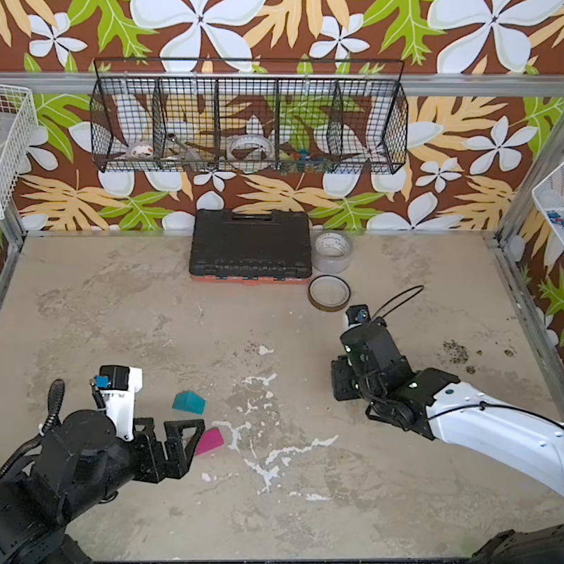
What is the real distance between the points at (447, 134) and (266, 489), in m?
0.788
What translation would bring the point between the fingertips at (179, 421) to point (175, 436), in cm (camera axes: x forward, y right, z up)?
-9.8, 0.6, 0.8
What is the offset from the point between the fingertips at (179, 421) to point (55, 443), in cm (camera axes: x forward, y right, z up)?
-21.3, -9.9, 3.5
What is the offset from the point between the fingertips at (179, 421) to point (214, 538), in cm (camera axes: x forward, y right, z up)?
9.7, 4.5, -21.2
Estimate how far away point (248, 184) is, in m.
1.158
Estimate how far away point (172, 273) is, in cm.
115.9
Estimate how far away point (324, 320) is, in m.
1.077
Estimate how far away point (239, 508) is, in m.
0.838
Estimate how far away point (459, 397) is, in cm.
59.8
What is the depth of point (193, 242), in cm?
115.7
